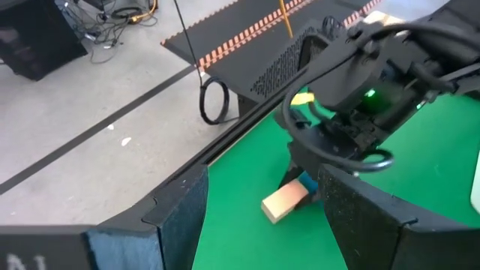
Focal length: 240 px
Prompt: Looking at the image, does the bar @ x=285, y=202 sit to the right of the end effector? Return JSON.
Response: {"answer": true}

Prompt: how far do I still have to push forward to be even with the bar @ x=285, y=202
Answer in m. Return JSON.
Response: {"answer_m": 0.181}

